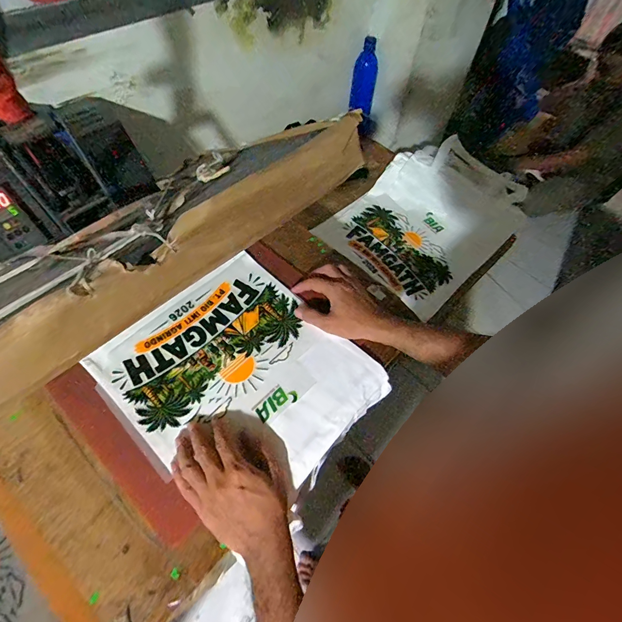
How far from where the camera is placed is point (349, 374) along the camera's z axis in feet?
1.670

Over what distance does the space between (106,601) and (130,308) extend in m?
0.365

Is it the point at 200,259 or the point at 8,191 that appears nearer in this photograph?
the point at 200,259

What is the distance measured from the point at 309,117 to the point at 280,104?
4.73 inches

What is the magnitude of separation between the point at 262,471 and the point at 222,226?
11.56 inches

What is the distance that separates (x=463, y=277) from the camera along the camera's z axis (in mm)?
811

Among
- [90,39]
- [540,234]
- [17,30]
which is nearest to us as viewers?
[17,30]

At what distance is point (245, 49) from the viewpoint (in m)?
0.739

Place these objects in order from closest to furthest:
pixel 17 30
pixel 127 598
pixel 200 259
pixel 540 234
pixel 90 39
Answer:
1. pixel 200 259
2. pixel 127 598
3. pixel 17 30
4. pixel 90 39
5. pixel 540 234

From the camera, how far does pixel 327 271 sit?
0.554 metres

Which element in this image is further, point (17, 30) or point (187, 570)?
point (17, 30)

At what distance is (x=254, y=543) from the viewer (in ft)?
1.251

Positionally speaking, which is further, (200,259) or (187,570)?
(187,570)

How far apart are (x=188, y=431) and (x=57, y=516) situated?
17.2 centimetres

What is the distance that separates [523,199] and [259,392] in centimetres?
78.5

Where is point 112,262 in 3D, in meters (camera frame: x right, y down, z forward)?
(-0.125, -0.030, 0.223)

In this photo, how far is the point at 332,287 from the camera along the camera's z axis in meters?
0.524

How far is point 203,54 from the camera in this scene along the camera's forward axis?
686 mm

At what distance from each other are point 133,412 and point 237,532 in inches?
8.13

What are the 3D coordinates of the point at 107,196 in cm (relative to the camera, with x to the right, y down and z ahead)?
(-32.0, -17.9, 55.4)

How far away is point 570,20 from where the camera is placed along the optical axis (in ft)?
1.721

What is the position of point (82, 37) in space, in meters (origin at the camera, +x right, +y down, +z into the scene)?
(-0.352, -0.421, 0.543)

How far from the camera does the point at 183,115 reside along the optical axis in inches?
28.57
